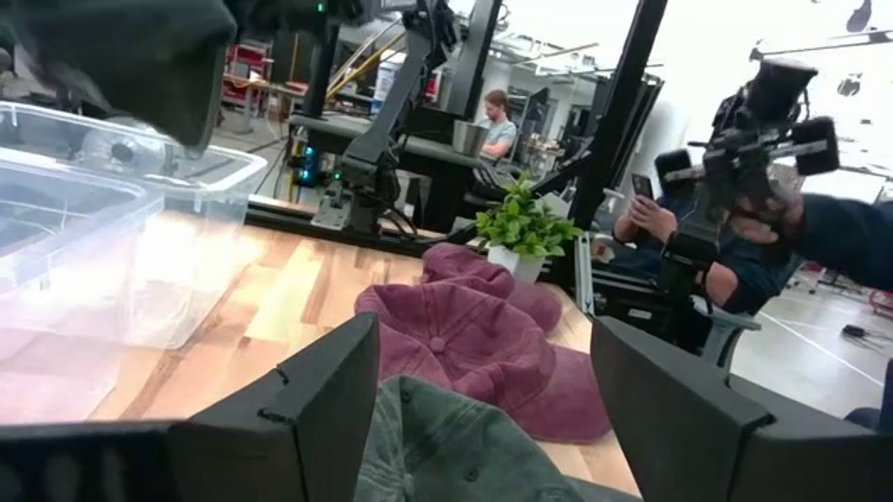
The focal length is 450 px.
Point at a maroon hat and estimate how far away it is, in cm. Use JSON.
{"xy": [454, 264], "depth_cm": 59.9}
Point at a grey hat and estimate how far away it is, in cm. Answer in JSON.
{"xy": [451, 453], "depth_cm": 29.0}
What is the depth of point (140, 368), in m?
0.335
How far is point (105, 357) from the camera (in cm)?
30.6
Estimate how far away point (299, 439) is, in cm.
6.1
